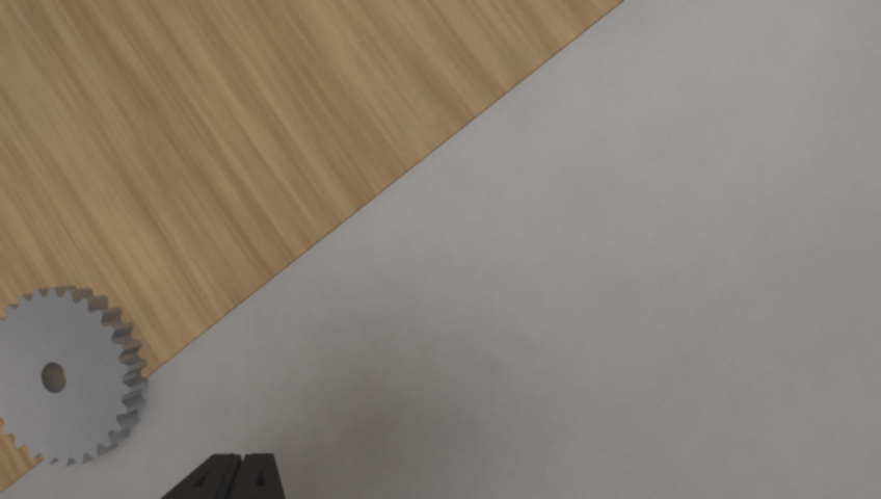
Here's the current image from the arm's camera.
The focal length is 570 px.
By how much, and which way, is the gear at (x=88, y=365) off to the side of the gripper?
Roughly 6.4 cm to the left.

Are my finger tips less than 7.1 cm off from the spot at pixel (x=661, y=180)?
No.

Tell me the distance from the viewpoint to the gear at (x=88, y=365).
Roughly 17.0 cm.

